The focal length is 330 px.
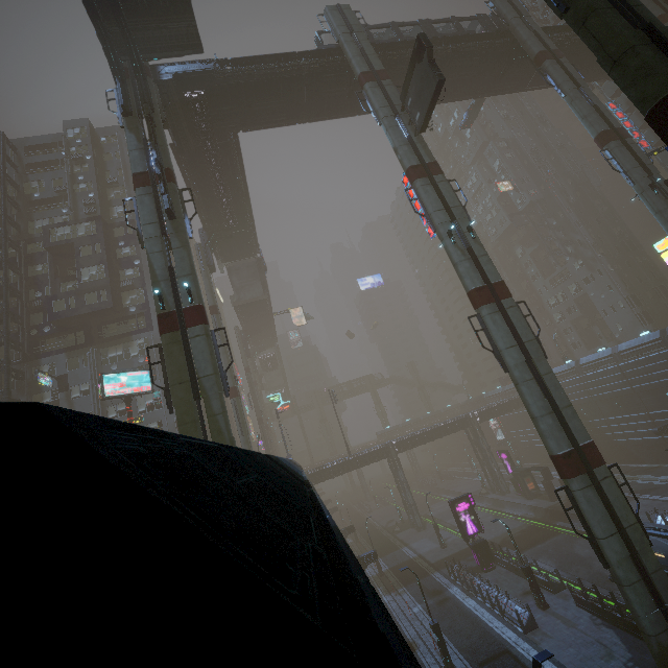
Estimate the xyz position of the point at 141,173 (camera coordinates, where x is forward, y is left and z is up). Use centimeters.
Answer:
(1878, 1083, 901)

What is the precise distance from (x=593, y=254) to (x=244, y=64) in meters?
57.4

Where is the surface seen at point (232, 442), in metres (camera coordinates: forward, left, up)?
(14.41, 4.39, -4.66)

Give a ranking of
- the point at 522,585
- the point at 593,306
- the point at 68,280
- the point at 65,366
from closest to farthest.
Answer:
1. the point at 522,585
2. the point at 65,366
3. the point at 68,280
4. the point at 593,306

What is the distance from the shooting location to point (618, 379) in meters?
41.1

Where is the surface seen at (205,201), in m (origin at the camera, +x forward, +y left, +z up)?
(34.94, 13.48, 13.81)

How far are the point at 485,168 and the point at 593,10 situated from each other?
6899 cm

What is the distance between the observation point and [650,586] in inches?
551

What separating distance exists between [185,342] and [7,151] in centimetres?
4876

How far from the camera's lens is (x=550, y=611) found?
70.4ft

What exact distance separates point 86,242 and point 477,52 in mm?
43296

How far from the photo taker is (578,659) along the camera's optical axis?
1727 centimetres

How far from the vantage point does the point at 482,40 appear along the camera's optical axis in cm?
2947

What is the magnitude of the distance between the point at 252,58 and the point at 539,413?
30.6 m

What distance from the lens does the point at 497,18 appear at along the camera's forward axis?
1208 inches

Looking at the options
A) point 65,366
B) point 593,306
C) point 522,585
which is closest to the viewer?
point 522,585

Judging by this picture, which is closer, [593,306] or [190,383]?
[190,383]

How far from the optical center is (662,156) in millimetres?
40469

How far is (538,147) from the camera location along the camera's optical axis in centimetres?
6438

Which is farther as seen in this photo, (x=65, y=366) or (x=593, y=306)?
(x=593, y=306)

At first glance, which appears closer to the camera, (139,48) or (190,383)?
(190,383)

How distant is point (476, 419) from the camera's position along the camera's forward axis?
51.3 meters

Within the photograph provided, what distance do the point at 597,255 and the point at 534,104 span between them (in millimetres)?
37747
